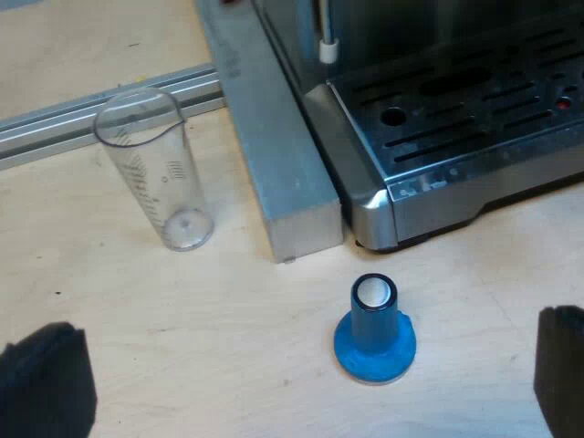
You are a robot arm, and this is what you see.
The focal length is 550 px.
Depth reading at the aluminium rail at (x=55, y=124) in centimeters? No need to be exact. 48
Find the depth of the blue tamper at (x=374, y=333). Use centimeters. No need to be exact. 31
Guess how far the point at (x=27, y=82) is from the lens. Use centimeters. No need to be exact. 56
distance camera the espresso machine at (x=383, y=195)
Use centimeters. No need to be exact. 35
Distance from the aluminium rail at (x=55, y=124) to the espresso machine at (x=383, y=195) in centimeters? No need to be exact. 30
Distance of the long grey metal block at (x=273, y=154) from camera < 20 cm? no
